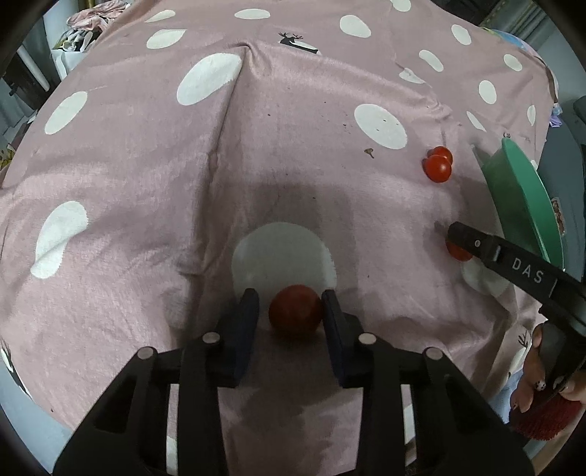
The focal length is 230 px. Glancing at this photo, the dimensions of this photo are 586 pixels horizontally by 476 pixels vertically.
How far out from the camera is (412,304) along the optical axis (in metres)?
0.146

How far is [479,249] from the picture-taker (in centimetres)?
11.9

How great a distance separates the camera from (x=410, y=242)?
0.538 feet

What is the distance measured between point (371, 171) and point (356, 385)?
16.4 centimetres

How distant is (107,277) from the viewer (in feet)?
0.300

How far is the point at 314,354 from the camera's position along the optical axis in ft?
0.380

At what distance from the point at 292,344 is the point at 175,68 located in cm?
27.1

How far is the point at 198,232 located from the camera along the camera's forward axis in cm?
10.1

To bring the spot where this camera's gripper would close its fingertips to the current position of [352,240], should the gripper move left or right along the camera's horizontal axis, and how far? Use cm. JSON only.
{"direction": "right", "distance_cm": 4.2}

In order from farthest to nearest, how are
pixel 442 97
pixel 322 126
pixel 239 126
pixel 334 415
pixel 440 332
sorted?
pixel 442 97
pixel 322 126
pixel 239 126
pixel 440 332
pixel 334 415

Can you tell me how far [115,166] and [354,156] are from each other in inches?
7.91

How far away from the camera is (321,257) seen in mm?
144

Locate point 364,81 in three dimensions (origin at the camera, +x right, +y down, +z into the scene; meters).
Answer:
(0.082, -0.182, 0.202)

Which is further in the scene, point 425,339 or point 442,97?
point 442,97

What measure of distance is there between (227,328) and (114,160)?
0.159m

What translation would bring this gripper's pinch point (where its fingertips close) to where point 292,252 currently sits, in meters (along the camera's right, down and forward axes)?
(0.000, -0.026, 0.010)

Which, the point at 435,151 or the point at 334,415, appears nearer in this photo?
the point at 334,415

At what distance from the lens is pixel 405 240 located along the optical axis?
0.537ft

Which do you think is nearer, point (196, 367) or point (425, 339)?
point (196, 367)

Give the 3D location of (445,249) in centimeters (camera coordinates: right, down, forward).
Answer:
(13.8, 0.9, 17.0)

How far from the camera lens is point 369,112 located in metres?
0.212

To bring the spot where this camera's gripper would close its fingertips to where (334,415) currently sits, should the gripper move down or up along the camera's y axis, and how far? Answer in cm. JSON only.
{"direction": "down", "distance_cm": 7.3}

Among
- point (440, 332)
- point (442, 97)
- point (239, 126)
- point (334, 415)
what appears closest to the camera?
point (334, 415)

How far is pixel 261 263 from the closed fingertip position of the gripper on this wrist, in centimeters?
2.8

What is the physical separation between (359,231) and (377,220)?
0.020m

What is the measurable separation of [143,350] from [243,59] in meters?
0.231

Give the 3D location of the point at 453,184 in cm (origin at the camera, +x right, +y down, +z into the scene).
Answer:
(17.9, -6.2, 19.9)
